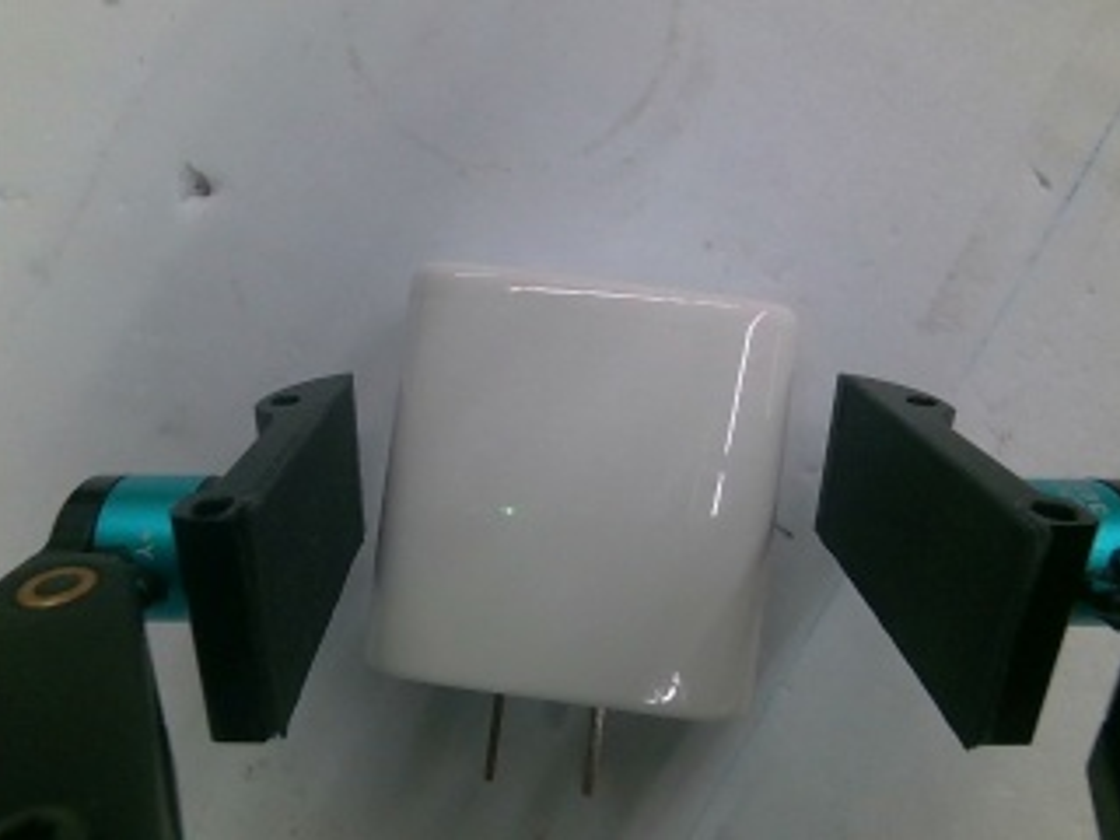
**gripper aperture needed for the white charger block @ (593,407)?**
Roughly 4.6 cm

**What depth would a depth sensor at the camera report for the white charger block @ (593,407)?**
Roughly 9.0 cm

